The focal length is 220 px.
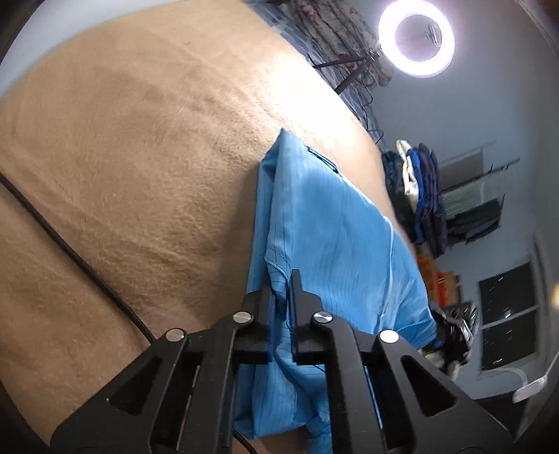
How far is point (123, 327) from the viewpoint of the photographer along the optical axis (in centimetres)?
7.6

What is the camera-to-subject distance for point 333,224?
0.545ft

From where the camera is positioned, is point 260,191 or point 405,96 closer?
point 260,191

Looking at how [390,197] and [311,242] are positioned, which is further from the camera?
[390,197]

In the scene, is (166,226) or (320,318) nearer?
(320,318)

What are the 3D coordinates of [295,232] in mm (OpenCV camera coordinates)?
(10, 7, 137)

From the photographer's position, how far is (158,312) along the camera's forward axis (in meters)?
0.09

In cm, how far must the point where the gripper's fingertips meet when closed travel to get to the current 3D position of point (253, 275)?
1.7

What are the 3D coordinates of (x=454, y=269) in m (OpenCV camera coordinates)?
(2.578, 0.706, 2.369)

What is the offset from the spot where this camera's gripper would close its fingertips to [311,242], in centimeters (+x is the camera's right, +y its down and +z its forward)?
(2.3, -2.1, 2.0)

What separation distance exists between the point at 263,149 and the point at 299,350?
0.17 m

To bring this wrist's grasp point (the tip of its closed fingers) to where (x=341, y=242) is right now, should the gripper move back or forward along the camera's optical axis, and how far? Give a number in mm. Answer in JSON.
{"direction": "forward", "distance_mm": 39}

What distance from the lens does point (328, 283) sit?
152 millimetres

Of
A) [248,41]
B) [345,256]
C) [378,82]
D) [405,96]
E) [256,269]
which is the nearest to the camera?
[256,269]

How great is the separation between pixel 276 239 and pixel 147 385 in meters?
0.10

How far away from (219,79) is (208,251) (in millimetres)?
168

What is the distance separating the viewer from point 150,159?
4.34 inches

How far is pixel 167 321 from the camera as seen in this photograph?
0.10 m

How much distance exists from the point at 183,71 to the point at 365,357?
231 millimetres

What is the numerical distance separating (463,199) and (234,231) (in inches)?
98.14

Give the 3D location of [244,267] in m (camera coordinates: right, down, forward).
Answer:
(-0.024, 0.031, 0.144)

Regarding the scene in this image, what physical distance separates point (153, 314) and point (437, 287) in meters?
2.22

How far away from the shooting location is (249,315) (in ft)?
0.25

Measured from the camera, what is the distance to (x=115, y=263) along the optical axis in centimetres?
8.3

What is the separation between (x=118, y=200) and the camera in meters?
0.09

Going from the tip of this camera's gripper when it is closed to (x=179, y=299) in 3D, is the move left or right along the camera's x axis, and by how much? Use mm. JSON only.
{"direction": "left", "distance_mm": 55}

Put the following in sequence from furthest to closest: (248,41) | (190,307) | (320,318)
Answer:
(248,41)
(190,307)
(320,318)
